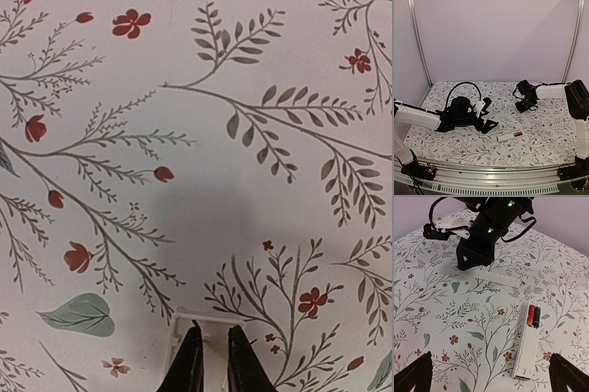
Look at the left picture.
Q1. distance from camera to the loose white cover strip at pixel column 185, row 320? (Unit: centimetres) A rough figure will do. Answer in a sentence.
A1. The distance between the lens and the loose white cover strip at pixel column 185, row 320 is 10 centimetres.

Q2. How far is the loose white cover strip at pixel column 185, row 320 to the point at column 49, row 375? (Unit: centimetres) A rough figure will do. Answer in a sentence.
A2. Between the loose white cover strip at pixel column 185, row 320 and the point at column 49, row 375, the distance is 7 centimetres.

Q3. How far from the point at column 118, row 95 is the point at column 89, row 201? (Unit: centimetres) A rough figure will do. Answer in a sentence.
A3. Measured point to point, the point at column 89, row 201 and the point at column 118, row 95 are 4 centimetres apart.

Q4. Not the pixel distance, the real one: how far is the point at column 323, row 242 from the point at column 101, row 172? (Unit: centimetres) A rough figure will do. Answer in a sentence.
A4. The 3D distance between the point at column 323, row 242 and the point at column 101, row 172 comes to 9 centimetres.

